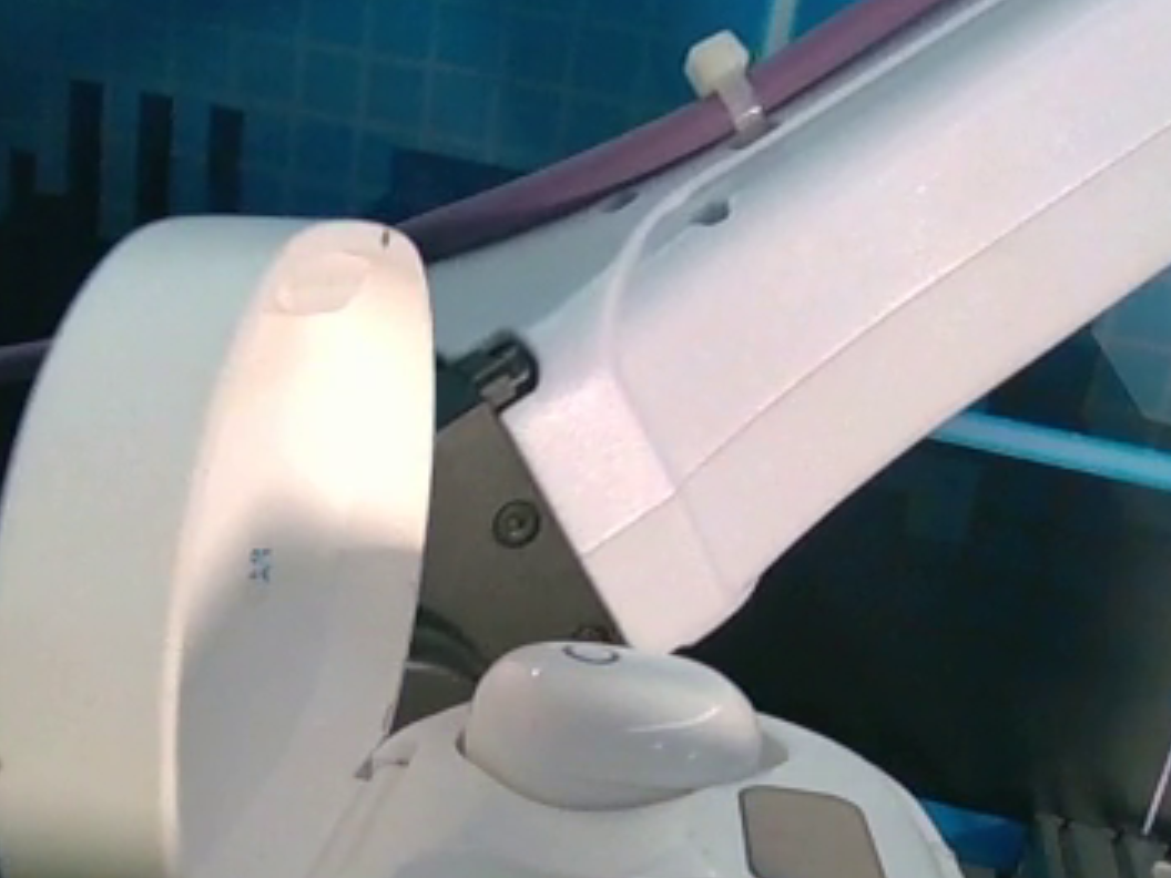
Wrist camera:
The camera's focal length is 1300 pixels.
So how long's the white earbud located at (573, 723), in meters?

0.019 metres

